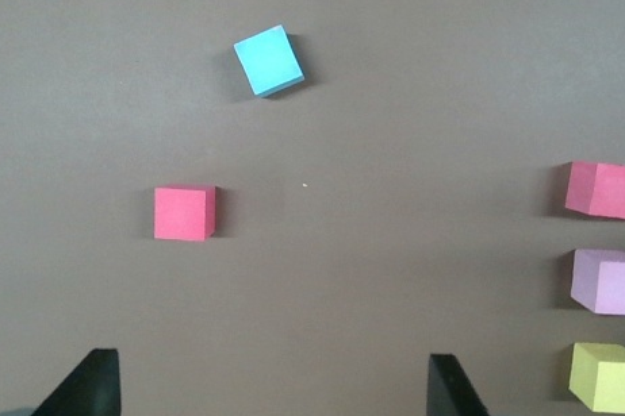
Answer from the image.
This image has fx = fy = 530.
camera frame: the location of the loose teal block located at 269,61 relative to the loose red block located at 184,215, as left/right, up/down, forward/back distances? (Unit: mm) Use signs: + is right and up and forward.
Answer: [99, 173, -18]
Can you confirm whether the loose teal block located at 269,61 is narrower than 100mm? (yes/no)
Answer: yes
